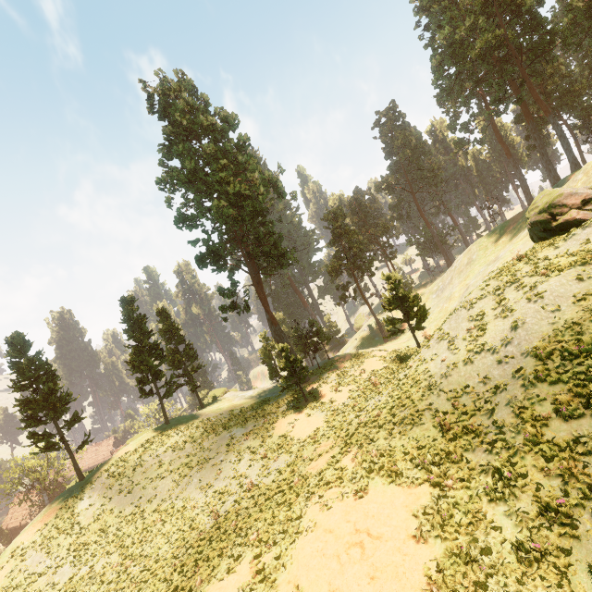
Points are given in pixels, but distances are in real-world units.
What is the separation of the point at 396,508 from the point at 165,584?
12.3 metres

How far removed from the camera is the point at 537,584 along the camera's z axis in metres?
6.71

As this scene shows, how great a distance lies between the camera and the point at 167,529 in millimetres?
21078

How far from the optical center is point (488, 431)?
11000 millimetres

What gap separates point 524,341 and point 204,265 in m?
31.5

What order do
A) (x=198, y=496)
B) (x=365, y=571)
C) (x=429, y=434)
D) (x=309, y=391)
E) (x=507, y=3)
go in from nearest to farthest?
(x=365, y=571) < (x=429, y=434) < (x=198, y=496) < (x=309, y=391) < (x=507, y=3)

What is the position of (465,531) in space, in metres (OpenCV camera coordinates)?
(5.00, 6.94, 8.73)

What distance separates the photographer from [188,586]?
12844 mm

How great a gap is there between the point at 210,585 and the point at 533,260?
22.0 meters

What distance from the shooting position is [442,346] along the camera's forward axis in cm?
1762

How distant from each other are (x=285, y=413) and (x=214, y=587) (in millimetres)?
16532

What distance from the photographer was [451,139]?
76.2 metres

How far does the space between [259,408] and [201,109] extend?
36.9 meters

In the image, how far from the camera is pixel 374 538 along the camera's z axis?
33.9 feet

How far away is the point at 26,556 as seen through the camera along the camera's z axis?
2367 centimetres

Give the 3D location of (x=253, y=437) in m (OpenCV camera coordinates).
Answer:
(-3.82, 12.80, 26.86)

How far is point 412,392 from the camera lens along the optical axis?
16.5 meters

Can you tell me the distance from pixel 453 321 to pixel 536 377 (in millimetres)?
7652

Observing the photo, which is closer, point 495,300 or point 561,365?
point 561,365

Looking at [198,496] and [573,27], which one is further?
[573,27]

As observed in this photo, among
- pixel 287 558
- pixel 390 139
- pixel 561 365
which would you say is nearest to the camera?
pixel 561 365

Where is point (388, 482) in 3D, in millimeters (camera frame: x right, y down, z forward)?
(3830, 7679, 12195)

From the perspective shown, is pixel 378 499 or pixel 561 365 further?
pixel 378 499
